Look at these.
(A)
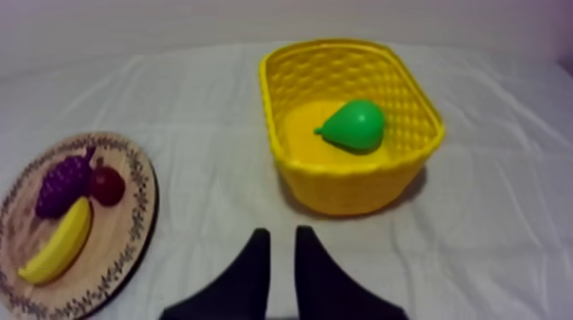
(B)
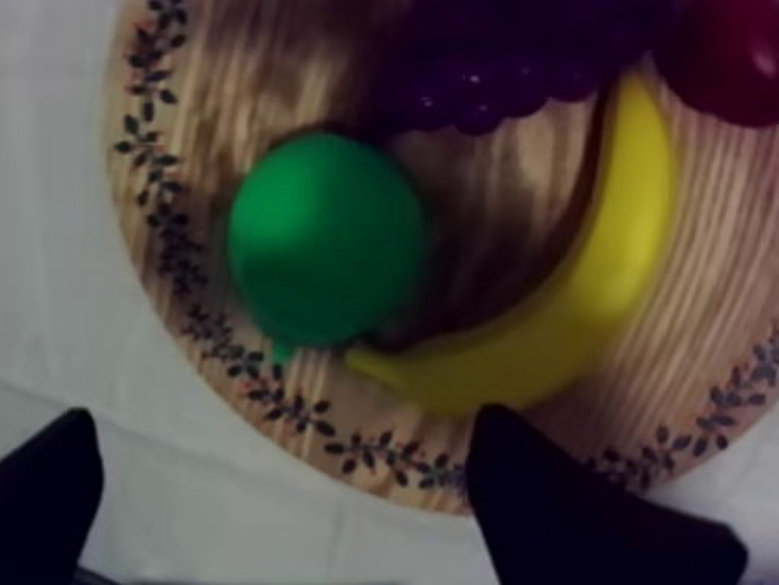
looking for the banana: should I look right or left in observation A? left
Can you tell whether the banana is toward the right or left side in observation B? right
